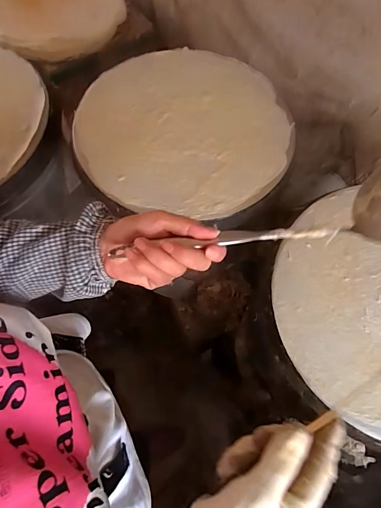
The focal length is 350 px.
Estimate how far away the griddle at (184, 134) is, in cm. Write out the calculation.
Endpoints: (72, 134), (295, 134)
Real span: about 39.9 cm
Apparent span = 295 - 72 = 223 px
Depth = focal length * real span / apparent span = 350 * 39.9 / 223 = 62.6 cm
